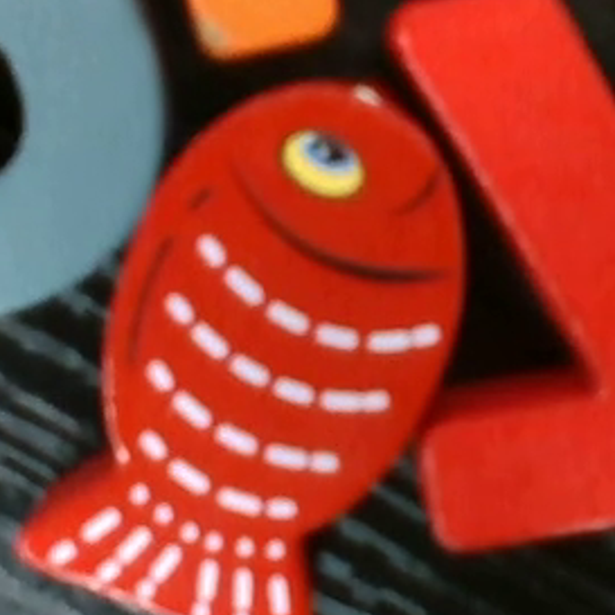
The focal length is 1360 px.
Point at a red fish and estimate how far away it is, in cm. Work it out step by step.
Position in the image: (262, 368)
Edges: (116, 294), (422, 413)
Size in the image = √((422 - 116)² + (413 - 294)²) = 328 px
True size ≈ 2.3 cm
Distance = focal length · true size / size in the image = 1360 · 2.3 / 328 = 9.5 cm
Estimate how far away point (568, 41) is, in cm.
9.0
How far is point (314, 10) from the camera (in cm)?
8.8
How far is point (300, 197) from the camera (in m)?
0.091
